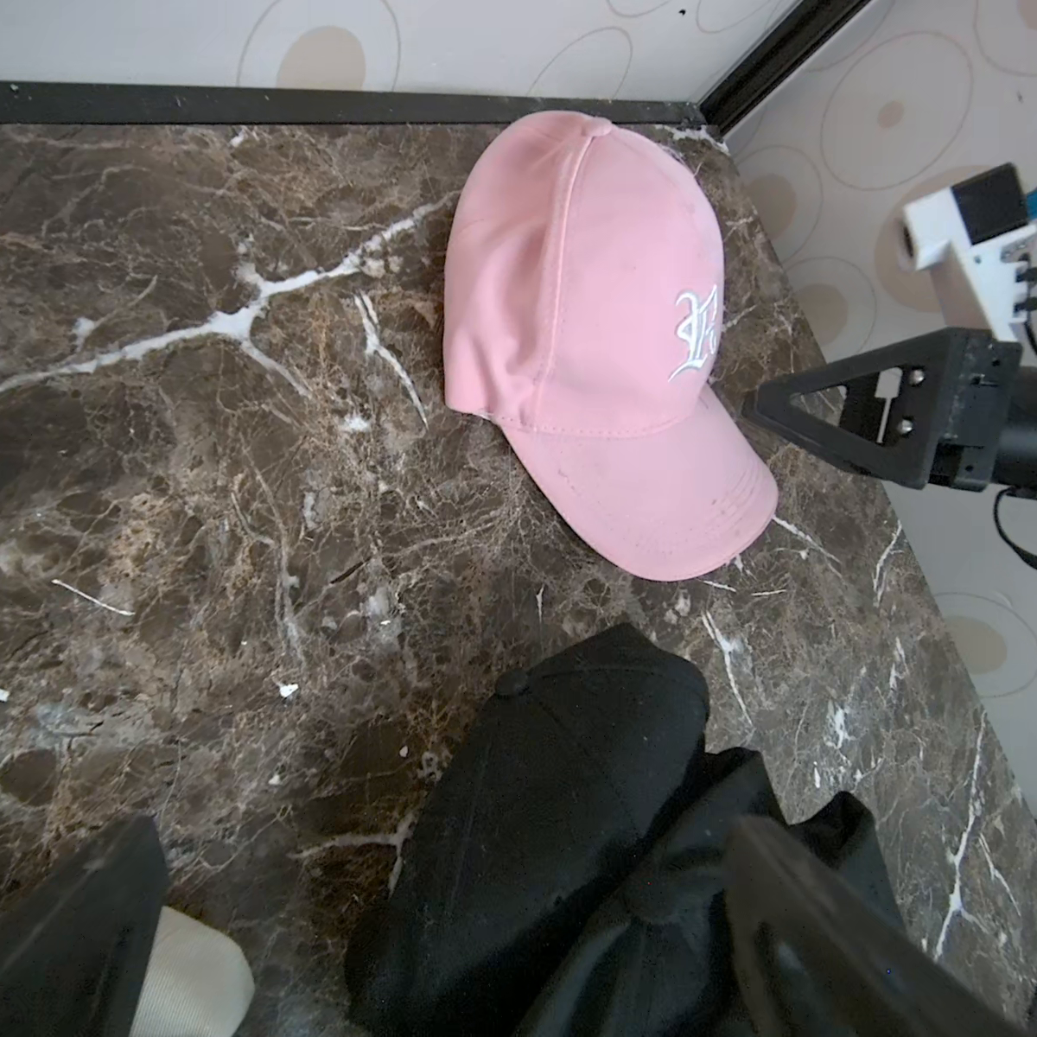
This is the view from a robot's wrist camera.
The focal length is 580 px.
The width of the pink cap at column 587, row 239 is 6 in.
The depth of the brim at column 667, row 499 is 13 in.
